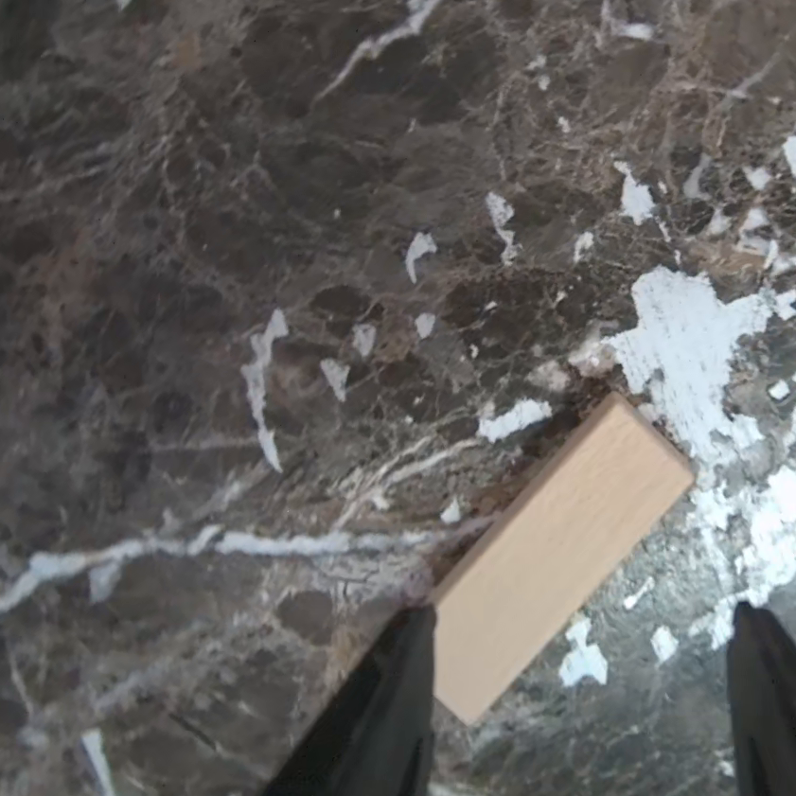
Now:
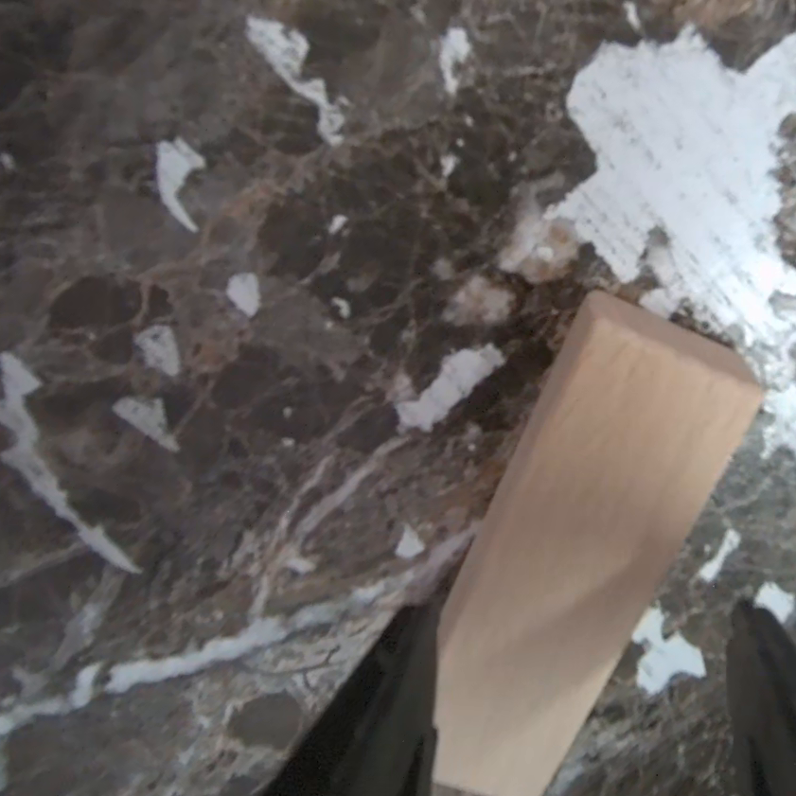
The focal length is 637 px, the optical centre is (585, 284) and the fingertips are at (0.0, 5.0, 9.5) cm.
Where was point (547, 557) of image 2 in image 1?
[529, 555]
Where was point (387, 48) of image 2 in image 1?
[551, 229]
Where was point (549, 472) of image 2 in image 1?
[552, 496]
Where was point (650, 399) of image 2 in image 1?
[626, 467]
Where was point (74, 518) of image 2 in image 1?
[261, 421]
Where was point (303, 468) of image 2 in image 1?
[410, 439]
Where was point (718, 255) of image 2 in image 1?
[688, 396]
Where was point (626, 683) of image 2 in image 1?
[551, 671]
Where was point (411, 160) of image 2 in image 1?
[542, 287]
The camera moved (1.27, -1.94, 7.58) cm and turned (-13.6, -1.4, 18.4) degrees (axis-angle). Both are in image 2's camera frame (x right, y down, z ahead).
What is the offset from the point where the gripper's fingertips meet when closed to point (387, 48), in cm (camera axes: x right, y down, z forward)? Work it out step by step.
In image 1: (551, 229)
Lens distortion: small
Without the rotation = (551, 229) rotated by (13.6, 1.4, -18.4) degrees = (524, 85)
Shift in x = 524 - 387 = 137 px
Pixels from centre = 524 - 585 = -61 px
Depth = (focal length × move right - pixels from centre × move ahead) / shift = (637 × 1.27 - (-61) × 7.58) / 137 = (808.99 - (-462.38)) / 137 = 1271.37 / 137 = 9.3 cm
Right of the camera ≈ -2.9 cm
Down from the camera ≈ -3.2 cm
Offset = (right, down, depth) - fingertips = (-2.9, -3.2, 9.3) - (0.0, 5.0, 9.5) = (-2.9, -8.2, -0.2) cm
Would the fingertips close on that exact spot? no
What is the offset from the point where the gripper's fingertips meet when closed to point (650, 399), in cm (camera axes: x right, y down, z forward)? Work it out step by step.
In image 1: (626, 467)
Lens distortion: small, but non-square pixels can throw off triangulation
Depth by eye ≈ 9.4 cm
Right of the camera = (x - centre x) × depth / focal length = (650 - 585) × 9.4 / 637 = 1.0 cm
Down from the camera = (y - centre y) × depth / focal length = (399 - 284) × 9.4 / 637 = 1.7 cm
Offset = (right, down, depth) - fingertips = (1.0, 1.7, 9.4) - (0.0, 5.0, 9.5) = (1.0, -3.3, -0.1) cm
Would the fingertips close on that exact spot? no
